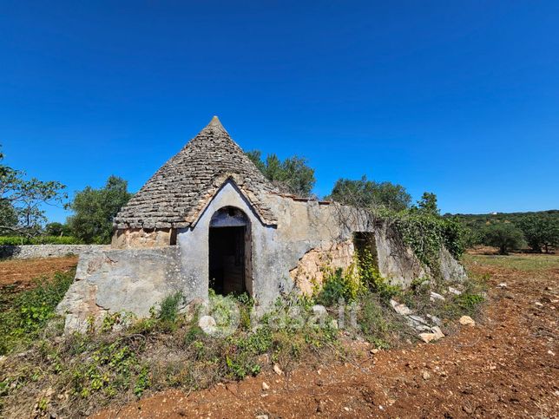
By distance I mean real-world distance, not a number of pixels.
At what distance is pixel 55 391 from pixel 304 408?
3816 mm

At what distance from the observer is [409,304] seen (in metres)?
7.76

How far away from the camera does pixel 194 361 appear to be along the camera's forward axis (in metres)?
4.73

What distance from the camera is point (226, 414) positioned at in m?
3.78

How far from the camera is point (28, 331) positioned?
4.86 metres

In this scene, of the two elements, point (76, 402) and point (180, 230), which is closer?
point (76, 402)

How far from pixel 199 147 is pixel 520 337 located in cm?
1072

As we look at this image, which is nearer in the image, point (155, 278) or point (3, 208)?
point (155, 278)

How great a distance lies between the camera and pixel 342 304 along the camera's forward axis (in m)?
7.21

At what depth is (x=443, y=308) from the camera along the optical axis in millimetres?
7820

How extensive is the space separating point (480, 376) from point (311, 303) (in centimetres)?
374

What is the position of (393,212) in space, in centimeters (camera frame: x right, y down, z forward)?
(453, 14, 998)

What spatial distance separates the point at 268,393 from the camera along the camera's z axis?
4234mm

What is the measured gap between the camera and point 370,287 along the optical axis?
8570 millimetres

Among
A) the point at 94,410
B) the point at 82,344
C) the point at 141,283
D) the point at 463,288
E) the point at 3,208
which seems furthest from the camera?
the point at 463,288

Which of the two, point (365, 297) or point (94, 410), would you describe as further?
point (365, 297)

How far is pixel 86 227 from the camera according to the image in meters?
25.8

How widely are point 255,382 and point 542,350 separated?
644cm

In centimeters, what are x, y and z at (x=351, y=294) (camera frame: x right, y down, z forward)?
(218, 259, 765)

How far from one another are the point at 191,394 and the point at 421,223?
9510 mm

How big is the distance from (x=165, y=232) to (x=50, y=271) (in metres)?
11.7

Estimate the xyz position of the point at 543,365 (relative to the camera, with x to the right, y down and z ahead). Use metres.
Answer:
(5.34, 3.16, 5.08)

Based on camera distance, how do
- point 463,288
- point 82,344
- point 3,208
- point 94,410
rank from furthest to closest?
point 463,288 > point 3,208 > point 82,344 > point 94,410
